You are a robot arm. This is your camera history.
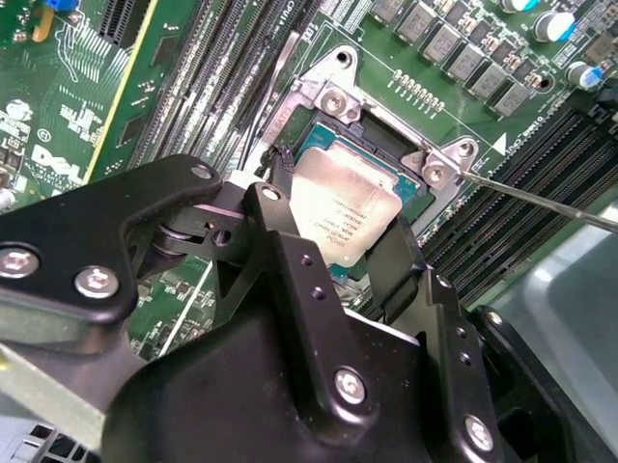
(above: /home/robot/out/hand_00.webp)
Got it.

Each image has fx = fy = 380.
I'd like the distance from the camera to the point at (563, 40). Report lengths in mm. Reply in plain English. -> From the lens, the point at (563, 40) is about 123 millimeters away.
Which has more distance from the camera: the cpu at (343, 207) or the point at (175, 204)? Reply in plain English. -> Comparing how far the point at (175, 204) and the cpu at (343, 207) are from the camera, the farther is the cpu at (343, 207).
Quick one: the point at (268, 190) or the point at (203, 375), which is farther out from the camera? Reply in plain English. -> In terms of distance to the camera, between the point at (203, 375) and the point at (268, 190) the larger belongs to the point at (268, 190).
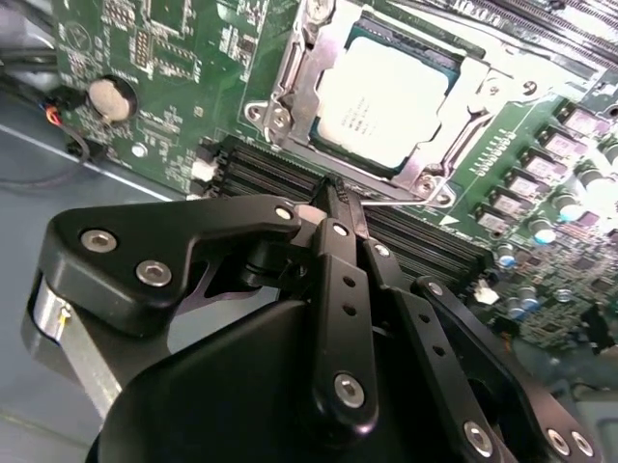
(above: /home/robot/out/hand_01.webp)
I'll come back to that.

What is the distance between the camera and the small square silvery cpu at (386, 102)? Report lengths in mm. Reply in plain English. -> In camera coordinates, the small square silvery cpu at (386, 102) has a depth of 148 millimeters.
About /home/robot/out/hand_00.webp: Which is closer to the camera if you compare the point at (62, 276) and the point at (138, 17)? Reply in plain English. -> Of the point at (62, 276) and the point at (138, 17), nearest the camera position is the point at (62, 276).
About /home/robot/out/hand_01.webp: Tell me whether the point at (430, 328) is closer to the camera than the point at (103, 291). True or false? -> False.
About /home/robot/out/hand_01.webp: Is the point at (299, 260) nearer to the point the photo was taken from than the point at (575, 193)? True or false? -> True.
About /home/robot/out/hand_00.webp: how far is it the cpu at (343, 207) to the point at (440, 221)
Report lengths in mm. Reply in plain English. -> The straight-line distance between the cpu at (343, 207) and the point at (440, 221) is 42 millimeters.
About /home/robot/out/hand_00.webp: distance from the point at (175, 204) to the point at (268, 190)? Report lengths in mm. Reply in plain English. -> The segment joining the point at (175, 204) and the point at (268, 190) has a length of 31 millimeters.
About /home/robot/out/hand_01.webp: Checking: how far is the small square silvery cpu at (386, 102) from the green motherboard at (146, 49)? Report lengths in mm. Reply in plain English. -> Measured in 3D, the distance from the small square silvery cpu at (386, 102) to the green motherboard at (146, 49) is 106 millimeters.
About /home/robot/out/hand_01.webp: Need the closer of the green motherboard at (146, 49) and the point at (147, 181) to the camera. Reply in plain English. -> Of the point at (147, 181) and the green motherboard at (146, 49), the one nearer the lens is the green motherboard at (146, 49).
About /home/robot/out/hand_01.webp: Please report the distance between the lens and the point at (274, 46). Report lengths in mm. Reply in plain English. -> The point at (274, 46) appears at a camera distance of 152 millimeters.
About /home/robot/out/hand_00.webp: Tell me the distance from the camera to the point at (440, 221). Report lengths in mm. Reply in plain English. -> The distance from the camera to the point at (440, 221) is 159 millimeters.
